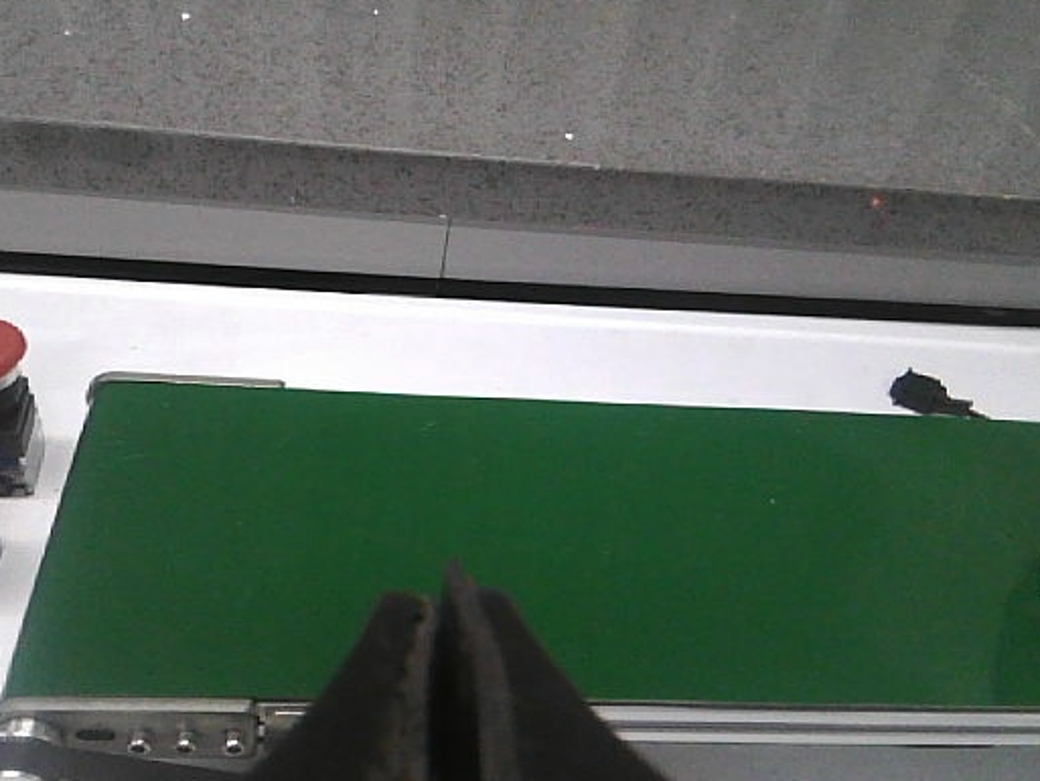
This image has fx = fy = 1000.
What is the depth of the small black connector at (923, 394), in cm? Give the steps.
True size ≈ 4.6 cm
Opposite edges: (893, 385), (973, 409)
Apparent size = √((973 − 893)² + (409 − 385)²) = 84 px
Distance = focal length × true size ÷ apparent size = 1000 × 4.6 ÷ 84 = 54.8 cm
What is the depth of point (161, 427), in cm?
40.0
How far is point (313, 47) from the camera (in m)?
0.616
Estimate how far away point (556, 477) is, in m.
0.403
